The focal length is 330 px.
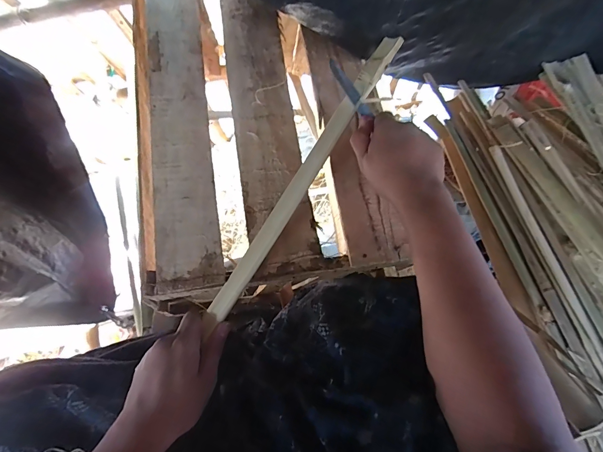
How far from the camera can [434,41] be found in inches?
19.66

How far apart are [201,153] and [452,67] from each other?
495 mm

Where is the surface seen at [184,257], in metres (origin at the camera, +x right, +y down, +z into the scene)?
(-0.138, 0.037, 0.394)

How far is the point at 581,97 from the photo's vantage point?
24.94 inches

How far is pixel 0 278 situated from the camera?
0.653 m

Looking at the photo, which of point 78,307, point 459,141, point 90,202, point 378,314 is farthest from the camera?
point 78,307

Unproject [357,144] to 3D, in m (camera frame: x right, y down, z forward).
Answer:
(0.066, -0.096, 0.391)

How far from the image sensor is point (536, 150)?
22.54 inches

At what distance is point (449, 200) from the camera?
0.335m

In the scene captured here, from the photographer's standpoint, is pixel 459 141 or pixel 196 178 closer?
pixel 196 178

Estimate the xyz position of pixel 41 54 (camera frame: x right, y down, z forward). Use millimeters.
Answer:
(-621, -409, 795)

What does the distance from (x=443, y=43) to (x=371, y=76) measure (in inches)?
7.02

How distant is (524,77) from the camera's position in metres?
0.690

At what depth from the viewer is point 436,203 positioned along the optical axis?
336 mm

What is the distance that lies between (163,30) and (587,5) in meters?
0.647

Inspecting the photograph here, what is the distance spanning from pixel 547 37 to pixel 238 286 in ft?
2.179

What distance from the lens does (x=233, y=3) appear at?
19.91 inches

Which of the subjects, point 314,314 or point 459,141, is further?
point 459,141

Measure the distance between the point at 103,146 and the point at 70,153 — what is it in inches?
21.80

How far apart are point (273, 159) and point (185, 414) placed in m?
0.306

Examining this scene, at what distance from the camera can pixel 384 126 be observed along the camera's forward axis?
37.9cm

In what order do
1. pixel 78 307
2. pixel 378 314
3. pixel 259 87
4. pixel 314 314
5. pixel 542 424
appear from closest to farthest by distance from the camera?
pixel 542 424 < pixel 378 314 < pixel 314 314 < pixel 259 87 < pixel 78 307
